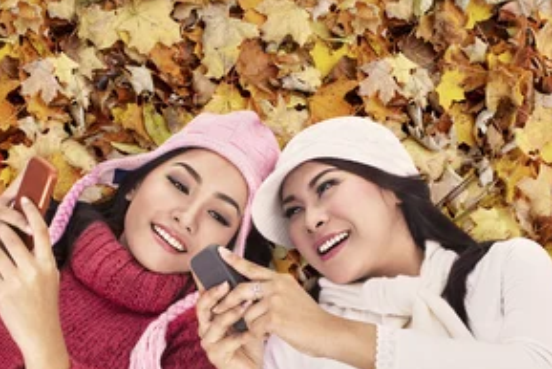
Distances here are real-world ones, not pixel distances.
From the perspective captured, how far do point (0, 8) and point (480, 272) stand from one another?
1063mm

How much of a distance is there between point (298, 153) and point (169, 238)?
285 millimetres

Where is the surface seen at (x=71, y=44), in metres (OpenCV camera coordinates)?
(-0.41, -0.28, 1.79)

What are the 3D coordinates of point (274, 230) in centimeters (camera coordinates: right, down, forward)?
(0, 8, 163)

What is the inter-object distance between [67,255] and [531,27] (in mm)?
1003

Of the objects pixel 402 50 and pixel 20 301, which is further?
pixel 402 50

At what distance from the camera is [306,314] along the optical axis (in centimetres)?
151

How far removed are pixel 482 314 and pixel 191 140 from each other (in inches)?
24.1

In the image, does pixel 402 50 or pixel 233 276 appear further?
pixel 402 50

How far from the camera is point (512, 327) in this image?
153 centimetres

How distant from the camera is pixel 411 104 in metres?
1.75

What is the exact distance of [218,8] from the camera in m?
1.81

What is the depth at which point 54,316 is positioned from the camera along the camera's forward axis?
1513 mm

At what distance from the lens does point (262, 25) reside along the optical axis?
1798 millimetres

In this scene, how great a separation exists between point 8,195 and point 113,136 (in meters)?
0.25

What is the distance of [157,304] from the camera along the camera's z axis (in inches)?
62.7

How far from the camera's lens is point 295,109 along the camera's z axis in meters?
1.76

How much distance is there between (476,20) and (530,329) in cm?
64

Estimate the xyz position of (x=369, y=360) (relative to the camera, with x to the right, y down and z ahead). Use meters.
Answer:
(0.16, 0.29, 1.49)

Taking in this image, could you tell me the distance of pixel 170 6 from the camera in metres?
1.80

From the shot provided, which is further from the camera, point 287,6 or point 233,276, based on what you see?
point 287,6
